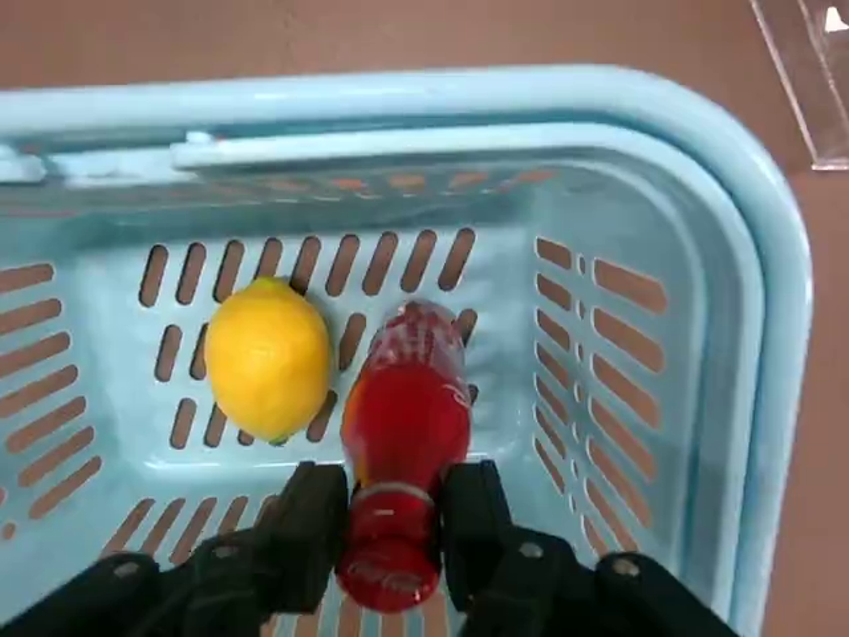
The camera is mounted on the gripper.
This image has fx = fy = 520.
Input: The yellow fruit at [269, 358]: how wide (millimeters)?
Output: ~73 millimeters
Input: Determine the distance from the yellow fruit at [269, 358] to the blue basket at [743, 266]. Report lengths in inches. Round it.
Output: ~8 inches
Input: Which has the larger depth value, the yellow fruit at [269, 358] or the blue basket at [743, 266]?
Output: the yellow fruit
